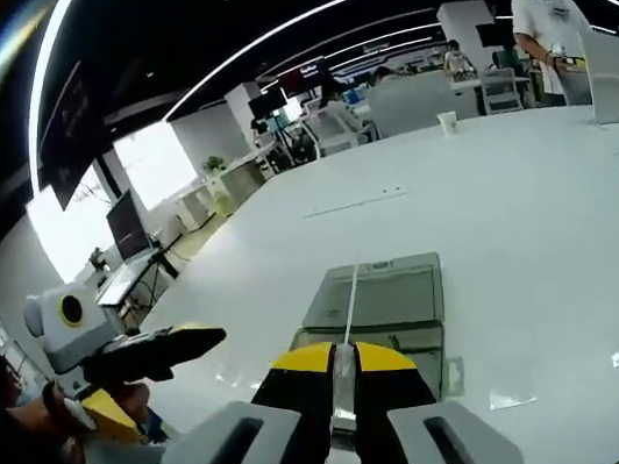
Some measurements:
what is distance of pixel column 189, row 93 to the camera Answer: 407.2 centimeters.
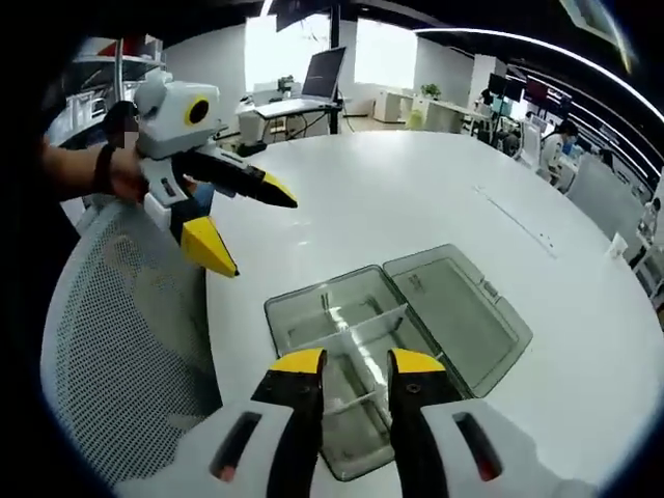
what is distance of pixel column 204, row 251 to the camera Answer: 12.1 centimeters.
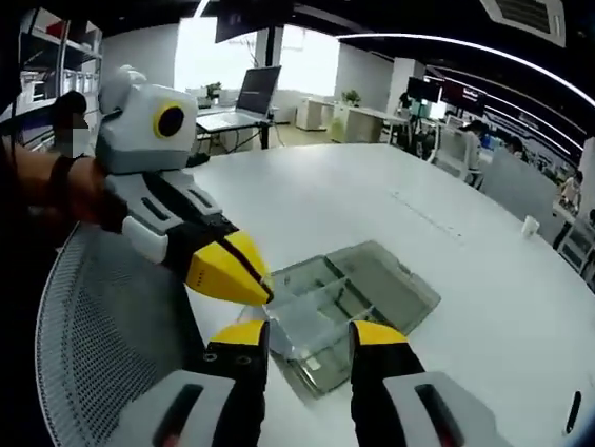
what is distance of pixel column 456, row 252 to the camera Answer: 41.7 centimeters.
